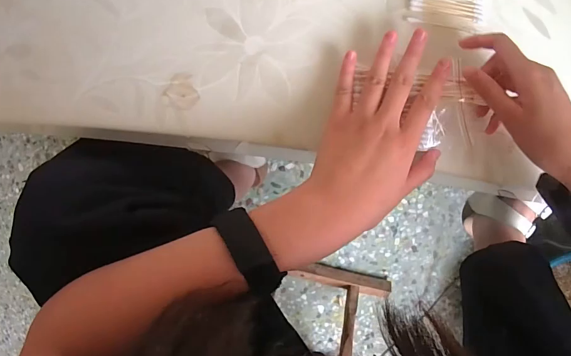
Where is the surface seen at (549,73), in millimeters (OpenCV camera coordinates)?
(188, -81, 224)

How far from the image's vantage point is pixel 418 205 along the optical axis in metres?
0.729

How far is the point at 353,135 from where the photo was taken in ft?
0.891

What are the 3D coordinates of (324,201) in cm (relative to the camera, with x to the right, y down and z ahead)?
(2.5, 1.5, 24.8)

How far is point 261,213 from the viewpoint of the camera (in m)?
0.241

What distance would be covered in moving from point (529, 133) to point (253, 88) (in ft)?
0.706

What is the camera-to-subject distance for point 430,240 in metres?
0.735

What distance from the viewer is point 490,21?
0.284m

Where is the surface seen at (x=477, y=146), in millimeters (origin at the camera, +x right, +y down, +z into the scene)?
(164, -30, 303)

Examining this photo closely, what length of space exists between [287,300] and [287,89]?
57.1 cm

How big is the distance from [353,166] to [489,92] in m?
0.120

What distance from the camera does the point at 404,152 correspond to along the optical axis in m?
0.272

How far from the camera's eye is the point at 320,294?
2.550ft

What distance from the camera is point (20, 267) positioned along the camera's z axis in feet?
0.788

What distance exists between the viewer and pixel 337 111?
284 mm
